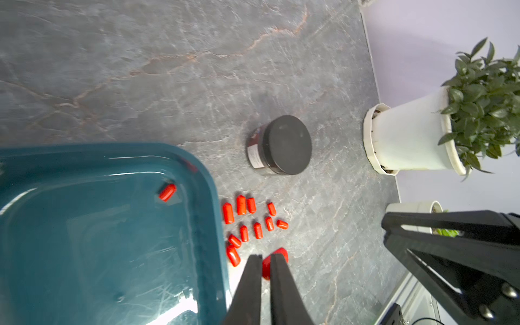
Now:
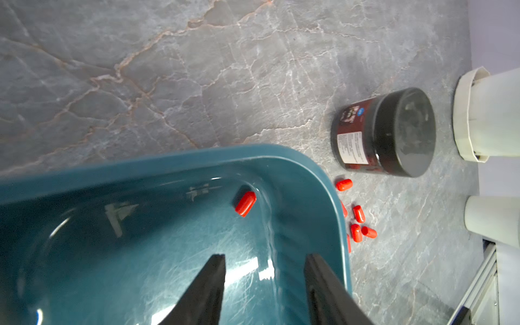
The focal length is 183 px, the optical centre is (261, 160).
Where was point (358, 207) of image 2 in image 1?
[270, 203]
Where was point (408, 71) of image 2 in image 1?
[316, 105]
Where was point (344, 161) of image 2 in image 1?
[254, 166]
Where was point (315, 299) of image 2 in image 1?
on the gripper
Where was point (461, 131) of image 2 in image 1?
[369, 150]
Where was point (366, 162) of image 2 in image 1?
[262, 165]
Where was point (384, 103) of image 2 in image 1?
[269, 125]
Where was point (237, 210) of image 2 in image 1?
[160, 197]
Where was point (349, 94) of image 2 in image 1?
[261, 120]
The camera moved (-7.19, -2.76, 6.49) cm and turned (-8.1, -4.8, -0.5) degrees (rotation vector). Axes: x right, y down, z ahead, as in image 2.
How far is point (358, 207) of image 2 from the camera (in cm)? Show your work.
In image 1: (270, 203)
Lens distortion: small
With the camera's turn undone = (270, 203) rotated by (8.1, 4.8, 0.5) degrees = (285, 177)
Shift in x = 285 - 358 = -73 px
Pixels from centre = 285 - 261 = 24 px
Depth = (focal length * move right - pixels from centre * move ahead) / shift = (183 * (-7.19) - 24 * 6.49) / (-73) = (-1315.77 - 155.76) / (-73) = -1471.53 / (-73) = 20.2 cm
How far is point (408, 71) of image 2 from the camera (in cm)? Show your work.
In image 1: (316, 105)
Lens distortion: small
With the camera's turn undone = (316, 105) rotated by (8.1, 4.8, 0.5) degrees = (338, 74)
Shift in x = 338 - 408 = -70 px
Pixels from centre = 338 - 261 = 77 px
Depth = (focal length * move right - pixels from centre * move ahead) / shift = (183 * (-7.19) - 77 * 6.49) / (-70) = (-1315.77 - 499.73) / (-70) = -1815.5 / (-70) = 25.9 cm
